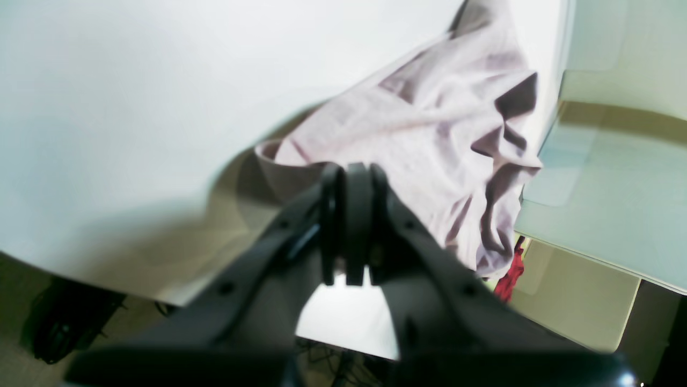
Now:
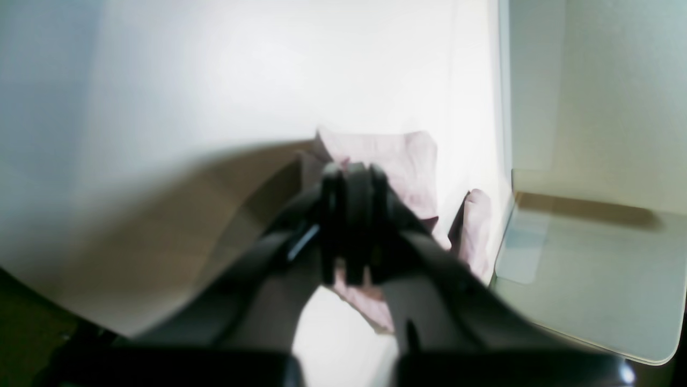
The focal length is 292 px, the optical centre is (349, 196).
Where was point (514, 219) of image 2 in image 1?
[553, 135]
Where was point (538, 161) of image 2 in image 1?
[601, 58]
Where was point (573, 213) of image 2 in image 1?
[625, 127]
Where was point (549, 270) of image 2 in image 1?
[586, 192]
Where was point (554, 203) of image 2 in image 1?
[603, 117]
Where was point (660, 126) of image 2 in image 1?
out of view
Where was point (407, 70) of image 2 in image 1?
out of view
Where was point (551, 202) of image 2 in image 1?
[599, 115]
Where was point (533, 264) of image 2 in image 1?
[567, 185]
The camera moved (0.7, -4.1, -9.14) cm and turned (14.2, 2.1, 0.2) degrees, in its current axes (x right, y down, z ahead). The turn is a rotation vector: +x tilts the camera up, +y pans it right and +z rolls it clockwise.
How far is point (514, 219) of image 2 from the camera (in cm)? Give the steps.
In image 1: (553, 135)
Lens distortion: small
Without the rotation = (553, 135) rotated by (-14.2, -2.1, -0.2) degrees = (533, 208)
Disparity in x = 533 - 514 = 19 px
Pixels from centre = 533 - 349 = 184 px
Depth = (focal length · move right - pixels from centre · move ahead) / disparity = (292 · 0.7 - 184 · (-9.14)) / 19 = (204.4 - (-1681.76)) / 19 = 1886.16 / 19 = 99.3 cm
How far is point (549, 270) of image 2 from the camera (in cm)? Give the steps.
In image 1: (586, 192)
Lens distortion: small
Without the rotation = (586, 192) rotated by (-14.2, -2.1, -0.2) degrees = (575, 264)
Disparity in x = 575 - 549 = 26 px
Pixels from centre = 575 - 349 = 226 px
Depth = (focal length · move right - pixels from centre · move ahead) / disparity = (292 · 0.7 - 226 · (-9.14)) / 26 = (204.4 - (-2065.64)) / 26 = 2270.04 / 26 = 87.3 cm
